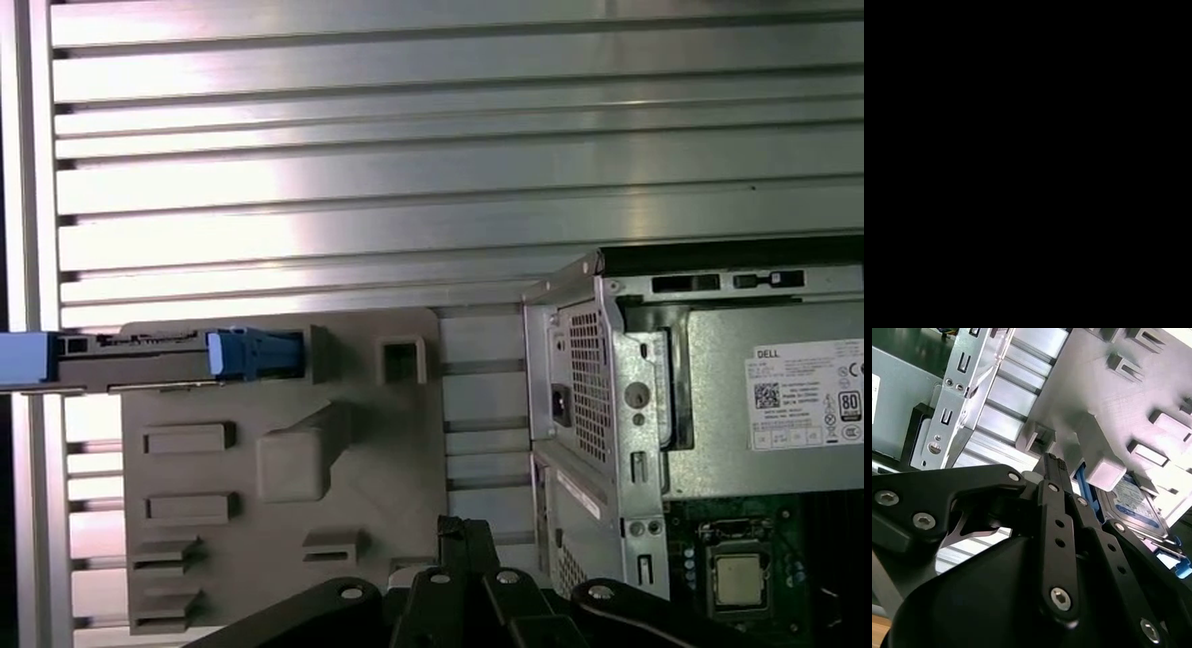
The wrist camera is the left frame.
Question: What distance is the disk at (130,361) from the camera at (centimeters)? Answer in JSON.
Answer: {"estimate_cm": 21.5}

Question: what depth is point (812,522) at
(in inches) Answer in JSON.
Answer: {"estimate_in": 13.8}

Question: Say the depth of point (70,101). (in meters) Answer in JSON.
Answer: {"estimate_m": 0.374}

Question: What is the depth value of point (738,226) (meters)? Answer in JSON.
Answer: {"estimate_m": 0.377}

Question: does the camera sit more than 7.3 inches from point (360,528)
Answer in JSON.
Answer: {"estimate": true}

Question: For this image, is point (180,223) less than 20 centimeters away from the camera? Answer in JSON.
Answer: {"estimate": false}

